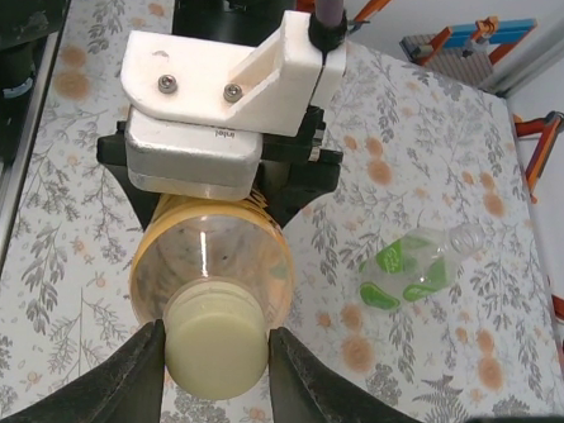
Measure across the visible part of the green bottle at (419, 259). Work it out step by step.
Real span ≈ 6.5 cm
Edge pixels: (408, 232), (434, 291)
Span in pixels = √((434 − 408)² + (291 − 232)²) = 64 px
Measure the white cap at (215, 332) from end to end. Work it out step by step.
Real span ≈ 3.5 cm
Edge pixels: (214, 281), (218, 399)
Span in pixels = √((218 − 214)² + (399 − 281)²) = 118 px
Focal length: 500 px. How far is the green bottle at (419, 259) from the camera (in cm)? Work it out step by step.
Depth = focal length × real span / span in pixels = 500 × 6.5 / 64 = 50.8 cm
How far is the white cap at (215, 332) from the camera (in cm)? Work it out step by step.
Depth = focal length × real span / span in pixels = 500 × 3.5 / 118 = 14.8 cm
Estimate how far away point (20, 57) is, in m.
0.469
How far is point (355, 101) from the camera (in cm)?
70.8
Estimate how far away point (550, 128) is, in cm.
79.7
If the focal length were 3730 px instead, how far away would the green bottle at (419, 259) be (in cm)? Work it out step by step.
Depth = focal length × real span / span in pixels = 3730 × 6.5 / 64 = 378.8 cm
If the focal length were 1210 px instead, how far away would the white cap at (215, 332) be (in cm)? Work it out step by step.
Depth = focal length × real span / span in pixels = 1210 × 3.5 / 118 = 35.9 cm
